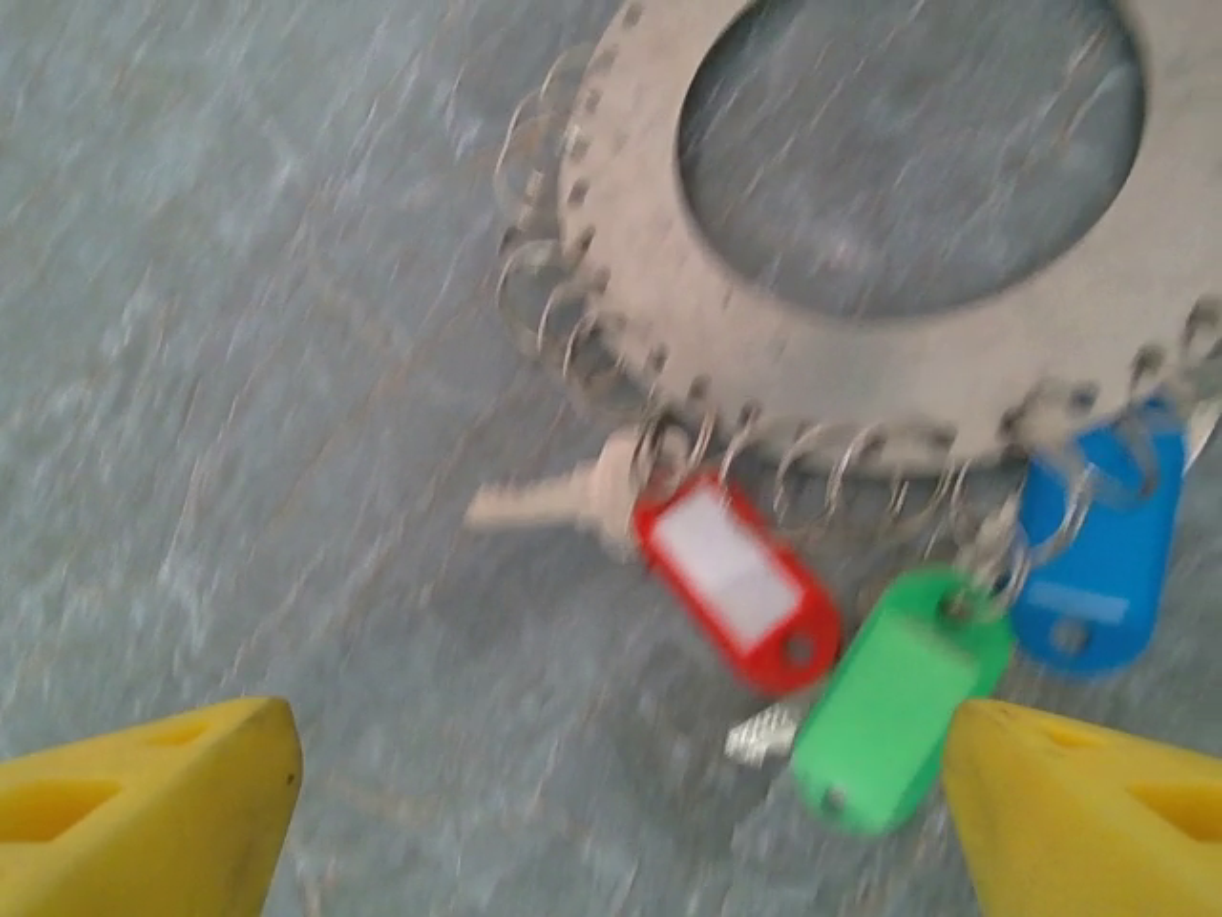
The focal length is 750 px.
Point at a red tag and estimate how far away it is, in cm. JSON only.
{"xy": [736, 583], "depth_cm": 14.3}
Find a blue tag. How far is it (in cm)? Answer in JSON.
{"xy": [1098, 554], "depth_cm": 12.2}
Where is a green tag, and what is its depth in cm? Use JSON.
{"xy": [898, 698], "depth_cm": 12.7}
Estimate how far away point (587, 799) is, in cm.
14.9
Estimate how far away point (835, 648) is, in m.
0.136
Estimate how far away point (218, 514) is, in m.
0.201
